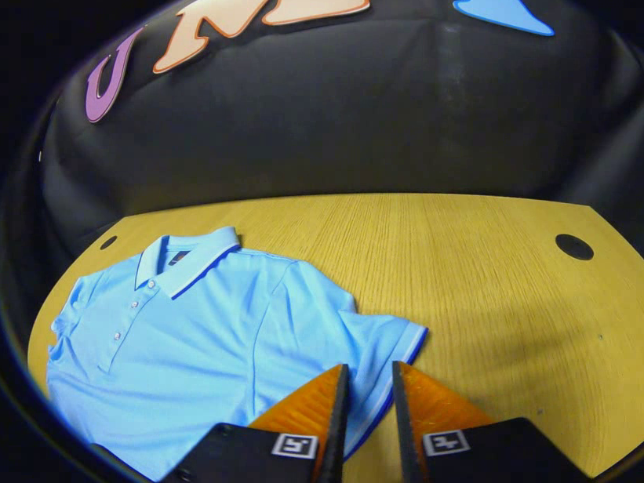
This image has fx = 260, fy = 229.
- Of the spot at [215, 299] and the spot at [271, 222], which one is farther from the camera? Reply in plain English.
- In terms of distance to the camera, between the spot at [271, 222] and the spot at [215, 299] the larger belongs to the spot at [271, 222].
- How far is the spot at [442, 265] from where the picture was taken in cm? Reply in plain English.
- The depth at the spot at [442, 265] is 21.3 cm.
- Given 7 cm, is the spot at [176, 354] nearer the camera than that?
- no
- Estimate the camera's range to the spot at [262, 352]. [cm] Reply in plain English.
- From where the picture was taken, the spot at [262, 352] is about 16.7 cm away.
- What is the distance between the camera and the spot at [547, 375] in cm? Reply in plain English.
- The z-distance from the camera to the spot at [547, 375] is 9.2 cm.
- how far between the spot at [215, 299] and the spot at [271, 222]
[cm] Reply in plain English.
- The real-world distance between the spot at [215, 299] and the spot at [271, 222] is approximately 15.2 cm.
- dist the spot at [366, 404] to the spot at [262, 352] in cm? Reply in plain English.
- The spot at [366, 404] and the spot at [262, 352] sit about 8.8 cm from each other.
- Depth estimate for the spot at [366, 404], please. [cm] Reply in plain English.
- Measured from the camera, the spot at [366, 404] is 11.3 cm away.
